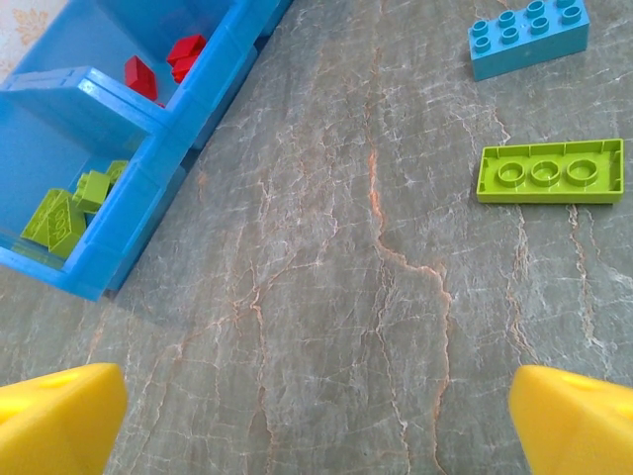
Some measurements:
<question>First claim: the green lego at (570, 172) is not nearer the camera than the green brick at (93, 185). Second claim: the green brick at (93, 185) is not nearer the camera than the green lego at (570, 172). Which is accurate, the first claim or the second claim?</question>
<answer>The second claim</answer>
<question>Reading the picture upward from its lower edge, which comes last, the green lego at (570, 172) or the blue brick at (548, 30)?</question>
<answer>The blue brick</answer>
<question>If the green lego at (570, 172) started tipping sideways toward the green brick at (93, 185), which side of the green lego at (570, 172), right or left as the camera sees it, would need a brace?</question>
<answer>Left</answer>
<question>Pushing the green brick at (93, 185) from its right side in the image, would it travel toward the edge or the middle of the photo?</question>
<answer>The edge</answer>
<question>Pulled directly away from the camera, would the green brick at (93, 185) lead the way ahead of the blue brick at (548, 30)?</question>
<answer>Yes</answer>
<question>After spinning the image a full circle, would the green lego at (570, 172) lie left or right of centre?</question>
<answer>Right</answer>
